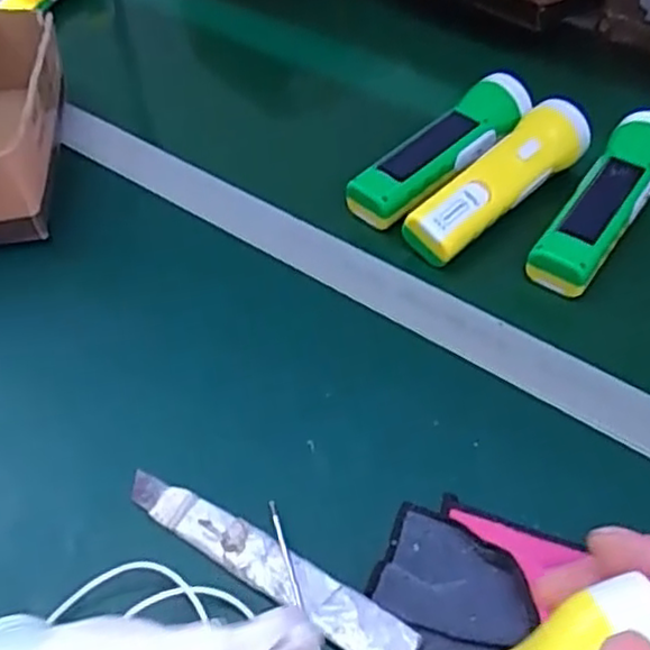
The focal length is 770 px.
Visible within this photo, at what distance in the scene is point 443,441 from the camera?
1.444 feet

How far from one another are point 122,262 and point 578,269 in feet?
1.029

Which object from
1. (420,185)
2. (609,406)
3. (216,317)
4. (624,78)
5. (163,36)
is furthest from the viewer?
(163,36)

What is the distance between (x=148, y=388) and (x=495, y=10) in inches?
21.08

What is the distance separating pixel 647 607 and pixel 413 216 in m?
0.371

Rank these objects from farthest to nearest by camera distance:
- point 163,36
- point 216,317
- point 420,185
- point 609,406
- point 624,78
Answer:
point 163,36 > point 624,78 > point 420,185 > point 216,317 > point 609,406

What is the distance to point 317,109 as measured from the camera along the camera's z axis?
3.008ft

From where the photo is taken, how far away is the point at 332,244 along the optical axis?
0.557m

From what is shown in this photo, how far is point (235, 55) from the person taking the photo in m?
0.892

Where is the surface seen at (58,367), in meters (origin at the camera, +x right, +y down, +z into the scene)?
(-0.166, 0.027, 0.485)

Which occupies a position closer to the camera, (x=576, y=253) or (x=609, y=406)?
(x=609, y=406)

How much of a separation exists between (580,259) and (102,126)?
0.402m

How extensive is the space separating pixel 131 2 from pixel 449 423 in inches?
26.49

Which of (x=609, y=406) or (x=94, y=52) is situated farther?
(x=94, y=52)

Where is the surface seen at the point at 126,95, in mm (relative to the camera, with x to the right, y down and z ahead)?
(-242, -280, 943)

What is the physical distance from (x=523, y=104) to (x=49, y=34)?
37.9 cm

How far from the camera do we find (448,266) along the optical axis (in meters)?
0.561

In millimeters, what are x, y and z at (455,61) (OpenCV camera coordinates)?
(138, -278, 808)

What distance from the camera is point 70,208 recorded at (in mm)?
596

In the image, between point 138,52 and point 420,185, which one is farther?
point 138,52

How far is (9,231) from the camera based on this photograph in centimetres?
54.3

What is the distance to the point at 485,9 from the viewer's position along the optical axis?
0.773 m

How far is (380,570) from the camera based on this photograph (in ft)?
1.239
